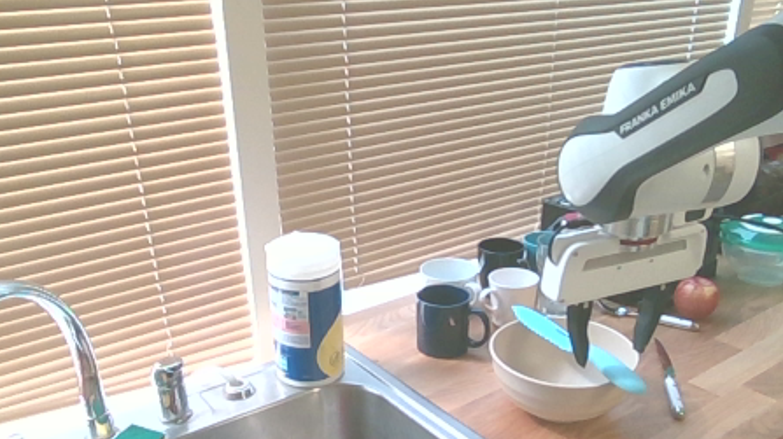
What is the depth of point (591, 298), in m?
0.789
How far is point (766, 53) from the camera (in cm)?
45.5
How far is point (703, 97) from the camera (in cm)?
50.0
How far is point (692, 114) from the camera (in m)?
0.510
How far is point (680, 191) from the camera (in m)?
0.620
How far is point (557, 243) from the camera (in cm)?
76.0
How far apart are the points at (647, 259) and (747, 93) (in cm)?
34.6
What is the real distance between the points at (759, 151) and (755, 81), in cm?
19.1
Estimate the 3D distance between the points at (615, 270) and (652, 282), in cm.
5.9
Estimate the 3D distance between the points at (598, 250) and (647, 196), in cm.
15.4
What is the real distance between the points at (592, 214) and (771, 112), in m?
0.183
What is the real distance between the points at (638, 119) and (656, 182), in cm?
7.5
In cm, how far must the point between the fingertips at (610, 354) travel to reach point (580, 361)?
5.0
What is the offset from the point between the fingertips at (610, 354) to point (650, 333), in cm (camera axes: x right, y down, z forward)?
4.5, -2.6, -1.0
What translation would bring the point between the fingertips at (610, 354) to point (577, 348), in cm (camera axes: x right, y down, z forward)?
-5.0, -0.9, -2.5
